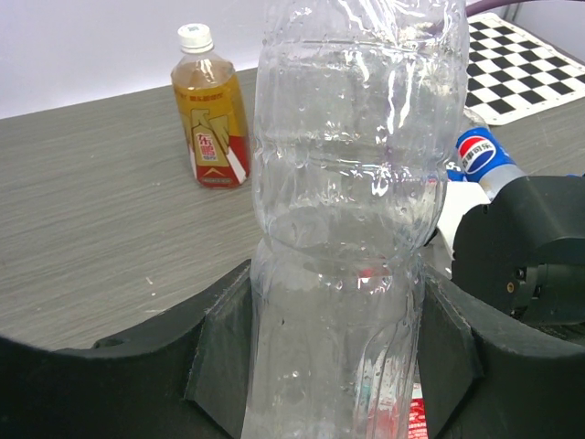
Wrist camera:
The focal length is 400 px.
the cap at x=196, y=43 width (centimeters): 2.9
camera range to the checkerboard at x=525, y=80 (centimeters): 71.8
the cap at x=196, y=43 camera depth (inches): 14.8
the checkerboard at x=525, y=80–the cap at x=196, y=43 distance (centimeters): 59.2
